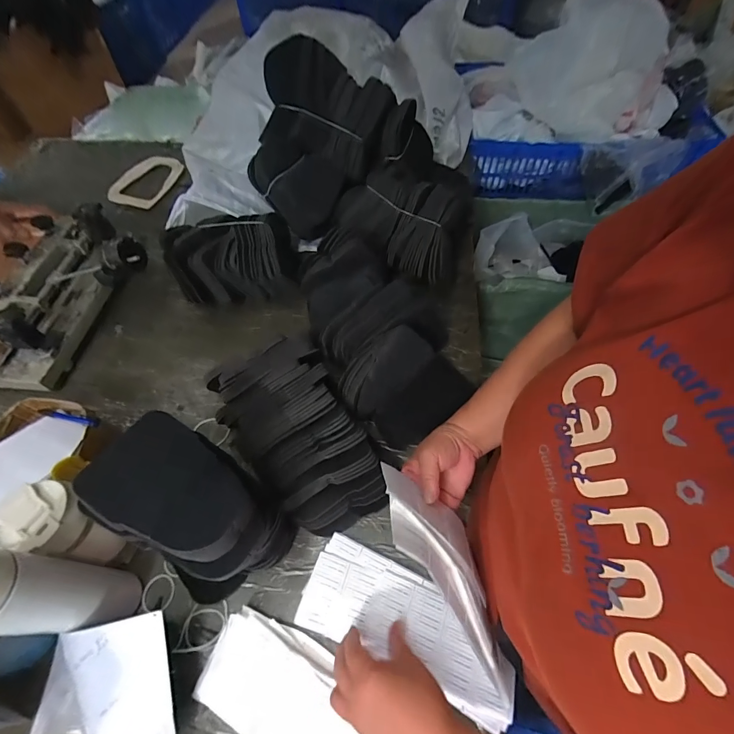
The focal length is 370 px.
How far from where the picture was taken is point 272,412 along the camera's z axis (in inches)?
20.20

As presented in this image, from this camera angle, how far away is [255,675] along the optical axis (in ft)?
1.36

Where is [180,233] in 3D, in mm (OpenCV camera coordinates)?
(-353, -253, 708)

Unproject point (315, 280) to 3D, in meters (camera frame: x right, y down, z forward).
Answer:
(-0.093, -0.154, 0.666)

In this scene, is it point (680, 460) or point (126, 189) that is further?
point (126, 189)

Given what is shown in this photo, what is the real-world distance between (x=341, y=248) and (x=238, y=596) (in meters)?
0.54

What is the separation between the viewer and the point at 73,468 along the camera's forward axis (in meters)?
0.46

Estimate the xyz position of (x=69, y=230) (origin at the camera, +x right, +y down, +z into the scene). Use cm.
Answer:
(-56.7, -26.1, 71.1)

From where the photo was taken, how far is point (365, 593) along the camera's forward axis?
0.46 metres

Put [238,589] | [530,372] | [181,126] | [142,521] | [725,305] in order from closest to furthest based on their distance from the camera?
[725,305] → [142,521] → [530,372] → [238,589] → [181,126]

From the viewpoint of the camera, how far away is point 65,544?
389 millimetres

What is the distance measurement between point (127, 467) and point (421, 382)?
0.38 m

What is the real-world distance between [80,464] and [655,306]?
60.4 cm

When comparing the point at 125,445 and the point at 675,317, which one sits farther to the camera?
the point at 125,445

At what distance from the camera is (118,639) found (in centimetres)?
38.5

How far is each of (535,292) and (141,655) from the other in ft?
2.98

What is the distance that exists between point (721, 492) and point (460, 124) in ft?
3.36

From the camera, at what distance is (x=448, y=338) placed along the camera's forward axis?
26.25 inches

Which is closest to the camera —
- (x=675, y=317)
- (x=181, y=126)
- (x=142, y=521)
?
(x=675, y=317)

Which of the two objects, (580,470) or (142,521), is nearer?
(580,470)

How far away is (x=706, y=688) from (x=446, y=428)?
0.31m

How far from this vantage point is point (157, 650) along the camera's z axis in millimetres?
388

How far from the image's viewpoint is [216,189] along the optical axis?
0.73 meters
